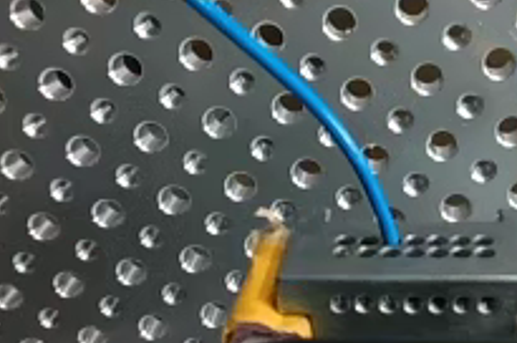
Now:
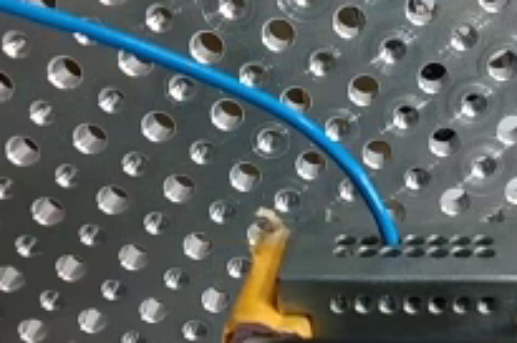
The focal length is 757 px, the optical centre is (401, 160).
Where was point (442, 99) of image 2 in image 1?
out of view
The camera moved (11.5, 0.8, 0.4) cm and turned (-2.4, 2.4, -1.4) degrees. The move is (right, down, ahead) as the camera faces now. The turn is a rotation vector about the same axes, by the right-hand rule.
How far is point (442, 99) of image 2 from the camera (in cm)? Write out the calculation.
Match in image 1: out of view, so can't triangulate
Estimated depth ≈ 21.6 cm
